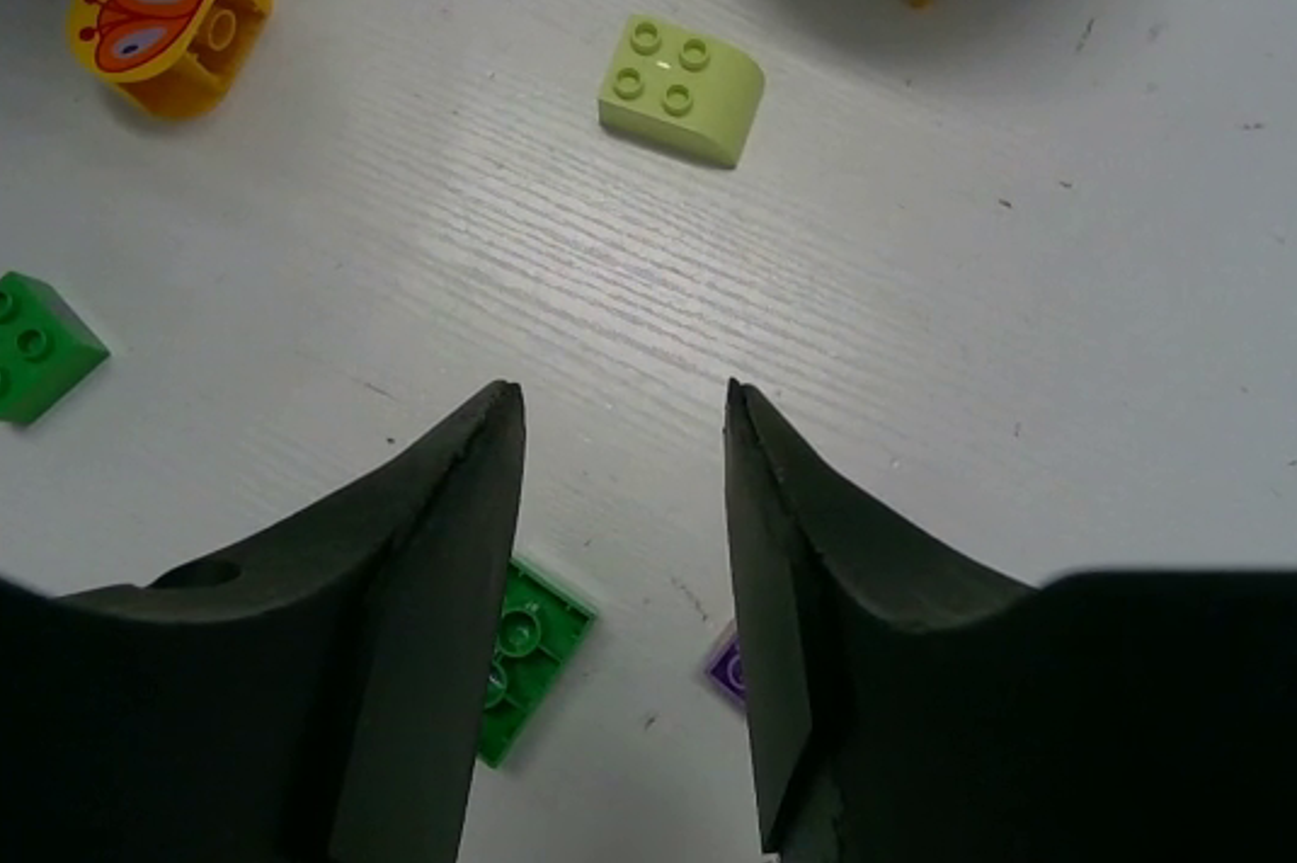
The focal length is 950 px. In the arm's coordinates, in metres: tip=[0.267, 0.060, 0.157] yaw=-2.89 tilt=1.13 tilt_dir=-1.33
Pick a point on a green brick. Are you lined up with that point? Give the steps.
Green brick: at (18, 347)
Where the gripper would land if lowered vertically: (625, 470)
Offset right in the picture ≈ -0.175 m
Offset up in the picture ≈ 0.031 m
Picture right, in the arm's axes = (cos(yaw), sin(yaw)) = (cos(-2.89), sin(-2.89)) = (-0.969, -0.249)
Picture up, in the arm's axes = (-sin(yaw), cos(yaw)) = (0.249, -0.969)
Move = offset right * picture right + offset up * picture up = -0.175 * (-0.969, -0.249) + 0.031 * (0.249, -0.969) = (0.177, 0.014) m
Goal = tip + move = (0.267, 0.060) + (0.177, 0.014) = (0.444, 0.074) m
Distance to move = sqrt(0.177^2 + 0.014^2) = 0.178 m
Lined up (within 0.02 m)? 0.178 >= 0.02, so no
